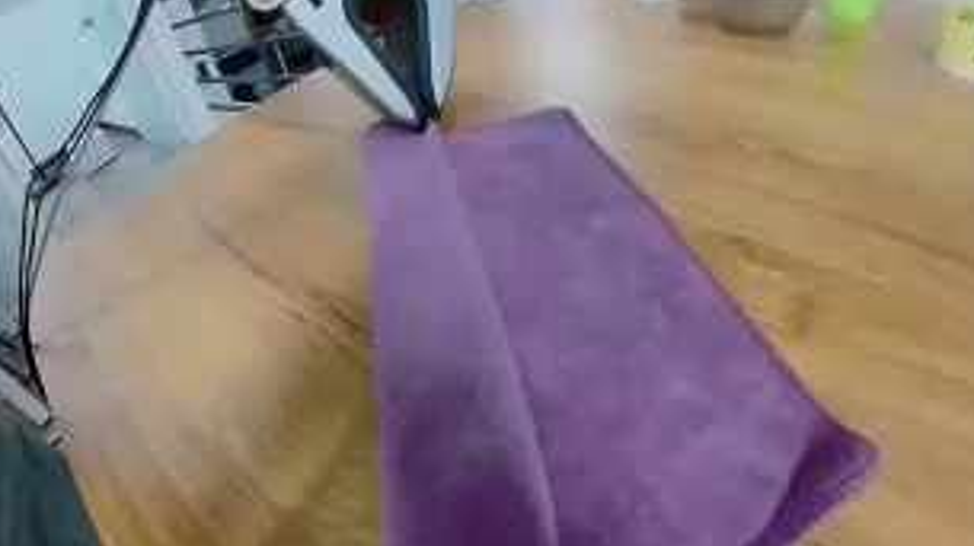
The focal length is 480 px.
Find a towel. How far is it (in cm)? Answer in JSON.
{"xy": [582, 407], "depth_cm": 16.1}
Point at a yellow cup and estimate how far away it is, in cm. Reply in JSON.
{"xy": [966, 39], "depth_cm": 30.8}
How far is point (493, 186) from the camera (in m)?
0.25
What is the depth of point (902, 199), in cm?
22.0
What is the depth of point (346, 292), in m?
0.22
